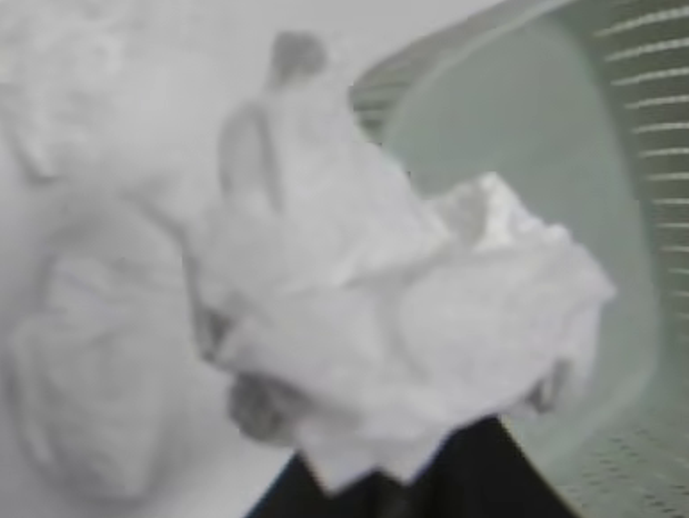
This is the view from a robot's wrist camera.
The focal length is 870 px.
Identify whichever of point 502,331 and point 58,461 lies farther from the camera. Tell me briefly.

Point 58,461 is deeper.

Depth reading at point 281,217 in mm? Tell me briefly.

95 millimetres or so.

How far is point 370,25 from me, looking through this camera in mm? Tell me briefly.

Depth: 285 millimetres.

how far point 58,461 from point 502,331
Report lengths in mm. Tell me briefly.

approx 218 millimetres

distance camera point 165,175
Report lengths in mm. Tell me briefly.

275 millimetres, roughly.

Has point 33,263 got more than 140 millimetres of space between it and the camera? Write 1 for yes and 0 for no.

1

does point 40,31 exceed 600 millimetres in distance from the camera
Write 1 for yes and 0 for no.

0

